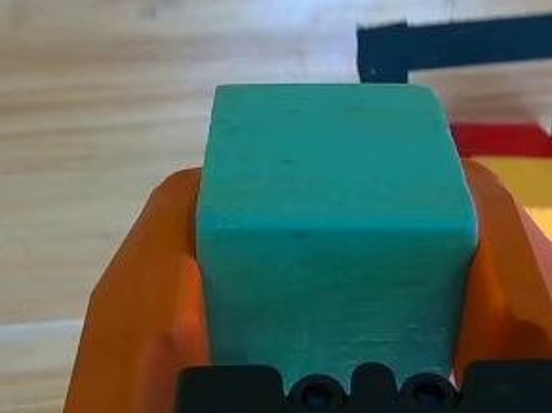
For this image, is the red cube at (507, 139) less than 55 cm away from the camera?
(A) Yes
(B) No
A
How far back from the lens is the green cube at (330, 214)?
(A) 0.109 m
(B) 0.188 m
A
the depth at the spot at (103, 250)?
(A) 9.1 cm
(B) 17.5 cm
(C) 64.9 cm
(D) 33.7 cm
D
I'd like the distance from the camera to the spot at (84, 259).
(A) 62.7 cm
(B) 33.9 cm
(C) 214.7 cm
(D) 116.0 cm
B
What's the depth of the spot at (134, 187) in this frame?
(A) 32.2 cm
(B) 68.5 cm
A
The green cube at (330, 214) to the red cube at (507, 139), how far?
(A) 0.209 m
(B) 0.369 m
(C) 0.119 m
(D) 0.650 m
A
